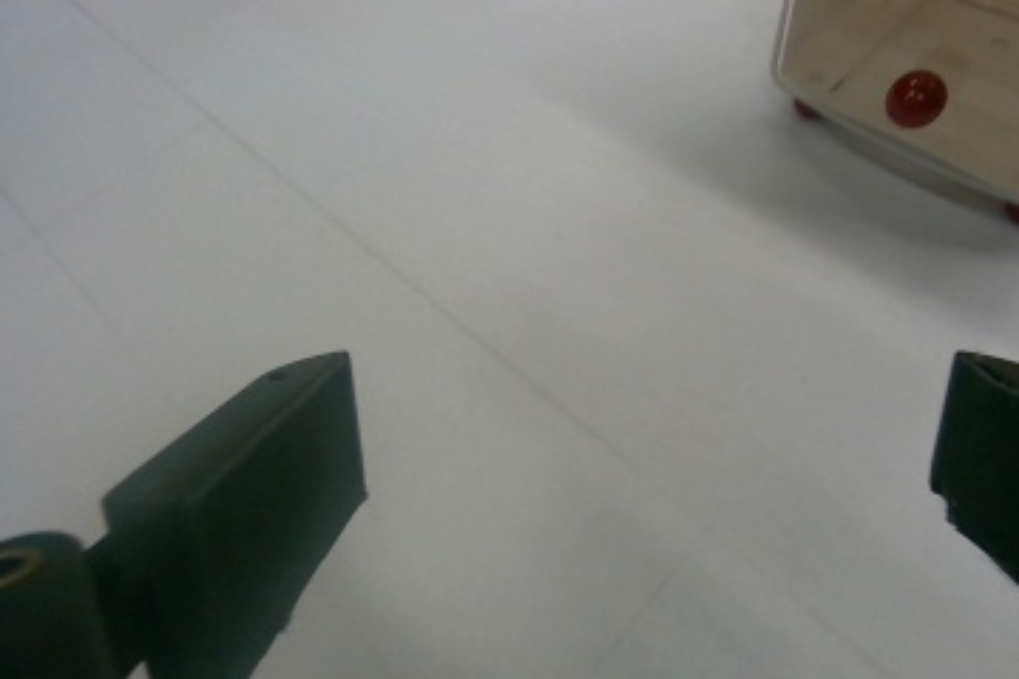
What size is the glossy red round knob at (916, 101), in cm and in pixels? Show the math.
Physical span ≈ 1.6 cm
Edges: (916, 72), (916, 126)
Span in the image = 126 - 72 = 54 px
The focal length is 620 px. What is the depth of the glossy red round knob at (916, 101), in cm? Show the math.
Distance = focal length · physical span / span in the image = 620 · 1.6 / 54 = 18.4 cm
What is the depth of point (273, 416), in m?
0.07
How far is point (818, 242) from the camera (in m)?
0.24
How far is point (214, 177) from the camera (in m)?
0.28
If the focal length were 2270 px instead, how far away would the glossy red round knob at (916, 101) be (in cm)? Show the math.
Distance = focal length · physical span / span in the image = 2270 · 1.6 / 54 = 67.3 cm
